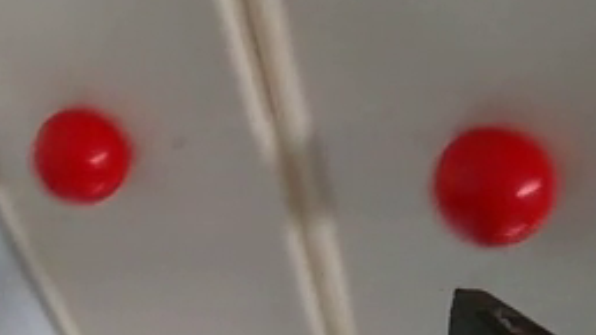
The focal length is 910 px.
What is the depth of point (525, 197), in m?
0.136
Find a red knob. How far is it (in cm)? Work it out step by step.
Location: (495, 183)
Endpoints: (433, 187), (555, 187)
Size in the image = 555 - 433 = 122 px
Real size ~ 1.8 cm
Distance = focal length * real size / size in the image = 910 * 1.8 / 122 = 13.4 cm
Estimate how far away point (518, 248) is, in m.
0.153
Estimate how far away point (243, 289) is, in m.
0.191
